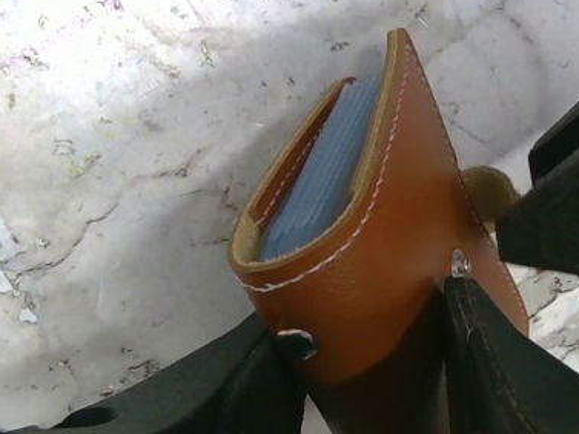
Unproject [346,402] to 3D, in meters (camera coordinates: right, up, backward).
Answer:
(0.010, -0.031, -0.113)

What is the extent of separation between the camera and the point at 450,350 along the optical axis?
0.116m

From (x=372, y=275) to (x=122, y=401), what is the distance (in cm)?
4.1

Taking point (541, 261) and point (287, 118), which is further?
point (287, 118)

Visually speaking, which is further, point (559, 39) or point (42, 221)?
point (559, 39)

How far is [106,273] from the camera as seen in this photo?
0.153 meters

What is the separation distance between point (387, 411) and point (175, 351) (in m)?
0.062

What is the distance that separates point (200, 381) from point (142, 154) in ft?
0.241

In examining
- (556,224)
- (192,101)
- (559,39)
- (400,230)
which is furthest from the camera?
(559,39)

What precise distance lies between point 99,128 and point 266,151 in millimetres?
37

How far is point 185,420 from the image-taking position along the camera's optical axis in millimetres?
74

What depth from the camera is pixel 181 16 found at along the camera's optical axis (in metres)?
0.150

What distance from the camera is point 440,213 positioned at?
5.12 inches

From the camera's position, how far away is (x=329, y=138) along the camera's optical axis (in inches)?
5.01

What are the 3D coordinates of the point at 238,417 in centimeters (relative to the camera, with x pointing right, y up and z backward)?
(-0.6, -2.5, -8.5)

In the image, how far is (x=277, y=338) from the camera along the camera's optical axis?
4.21 inches

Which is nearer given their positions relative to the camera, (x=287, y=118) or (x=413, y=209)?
(x=413, y=209)

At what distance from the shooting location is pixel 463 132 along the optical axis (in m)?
0.180

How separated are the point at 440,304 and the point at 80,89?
0.085 metres

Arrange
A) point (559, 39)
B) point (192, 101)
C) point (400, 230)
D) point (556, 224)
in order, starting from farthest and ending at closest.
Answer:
point (559, 39)
point (192, 101)
point (556, 224)
point (400, 230)

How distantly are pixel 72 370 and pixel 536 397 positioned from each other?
108 millimetres

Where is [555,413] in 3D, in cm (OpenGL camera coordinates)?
(2.9, -2.2, -7.0)

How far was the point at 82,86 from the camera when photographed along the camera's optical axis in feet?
0.477
